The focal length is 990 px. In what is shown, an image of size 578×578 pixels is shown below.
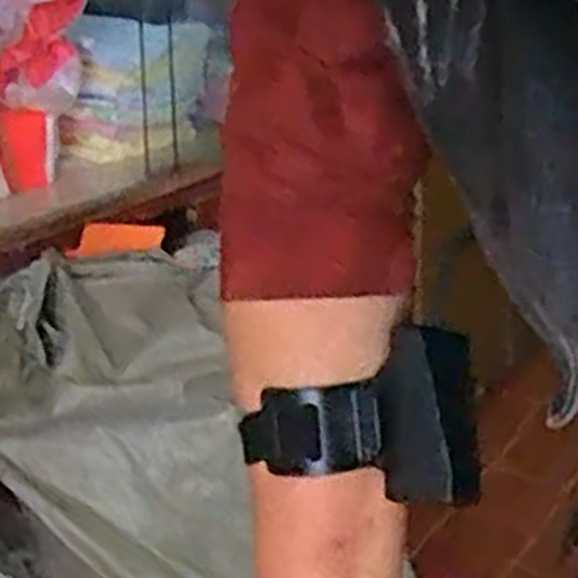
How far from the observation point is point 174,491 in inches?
39.75

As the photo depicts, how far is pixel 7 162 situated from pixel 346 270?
2.674 feet

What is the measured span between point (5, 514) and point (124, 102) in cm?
55.8

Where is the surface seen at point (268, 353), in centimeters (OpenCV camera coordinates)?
(-0.9, 2.7, 43.5)

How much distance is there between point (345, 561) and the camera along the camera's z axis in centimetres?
42.1

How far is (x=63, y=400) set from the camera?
37.29 inches

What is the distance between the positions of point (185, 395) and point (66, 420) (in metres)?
0.12

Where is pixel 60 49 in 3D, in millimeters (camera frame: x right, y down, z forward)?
(-286, -300, 1200)

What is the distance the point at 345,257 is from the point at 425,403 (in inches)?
2.71

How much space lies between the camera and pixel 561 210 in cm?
24.8

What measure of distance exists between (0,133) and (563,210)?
3.248 feet

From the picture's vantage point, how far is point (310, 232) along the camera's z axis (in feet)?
1.38

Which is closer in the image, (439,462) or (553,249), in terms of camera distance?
(553,249)

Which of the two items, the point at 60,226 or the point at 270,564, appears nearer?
the point at 270,564

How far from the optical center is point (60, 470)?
3.215 feet

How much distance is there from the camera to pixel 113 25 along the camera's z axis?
49.64 inches

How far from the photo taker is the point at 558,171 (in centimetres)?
24.3

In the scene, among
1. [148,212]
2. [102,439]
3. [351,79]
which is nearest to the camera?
[351,79]

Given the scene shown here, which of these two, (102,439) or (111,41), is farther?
(111,41)

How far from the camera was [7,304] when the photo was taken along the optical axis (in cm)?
107.0

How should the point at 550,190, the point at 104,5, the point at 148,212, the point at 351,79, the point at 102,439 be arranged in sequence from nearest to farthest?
the point at 550,190 → the point at 351,79 → the point at 102,439 → the point at 148,212 → the point at 104,5

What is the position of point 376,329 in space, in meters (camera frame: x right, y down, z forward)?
(0.037, 0.017, 0.433)

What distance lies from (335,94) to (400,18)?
3.53 inches
